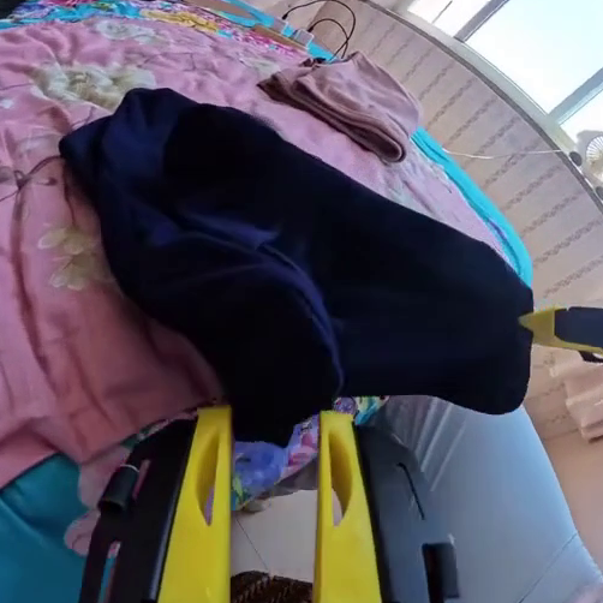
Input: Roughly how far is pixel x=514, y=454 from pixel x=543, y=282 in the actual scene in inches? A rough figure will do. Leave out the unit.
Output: 60
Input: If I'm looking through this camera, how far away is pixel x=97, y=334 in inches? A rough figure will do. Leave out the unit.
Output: 7
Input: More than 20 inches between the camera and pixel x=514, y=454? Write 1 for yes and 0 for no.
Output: 0
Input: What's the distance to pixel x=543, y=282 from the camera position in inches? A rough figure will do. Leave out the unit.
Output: 56
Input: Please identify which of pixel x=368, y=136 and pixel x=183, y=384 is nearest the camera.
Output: pixel x=183, y=384
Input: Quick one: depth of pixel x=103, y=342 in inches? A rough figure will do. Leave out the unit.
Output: 7
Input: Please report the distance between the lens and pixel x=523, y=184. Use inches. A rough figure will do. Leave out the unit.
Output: 56
